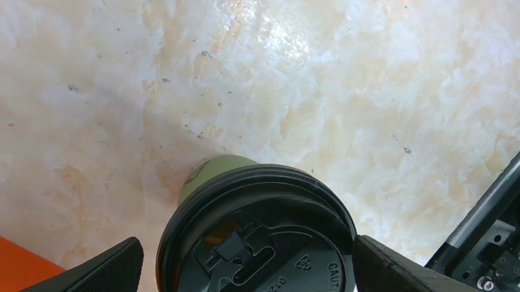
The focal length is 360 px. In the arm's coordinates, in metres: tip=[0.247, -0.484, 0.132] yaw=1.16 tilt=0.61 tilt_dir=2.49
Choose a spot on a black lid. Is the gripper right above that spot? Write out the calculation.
Black lid: pixel (257, 281)
Where the gripper would land: (246, 245)
Error right in the image ≈ 0.002 m
Error up in the image ≈ -0.010 m
Image right, in the arm's axes = (cos(yaw), sin(yaw)) = (cos(1.16), sin(1.16)) = (0.399, 0.917)
Image up, in the arm's axes = (-sin(yaw), cos(yaw)) = (-0.917, 0.399)
Move = error right × image right + error up × image up = 0.002 × (0.399, 0.917) + (-0.010) × (-0.917, 0.399) = (0.010, -0.002) m
Goal = tip + move = (0.247, -0.484) + (0.010, -0.002) = (0.257, -0.486) m
Length of the move = √(0.010² + (-0.002)²) = 0.010 m
Lined up (within 0.02 m)? 0.010 < 0.02, so yes
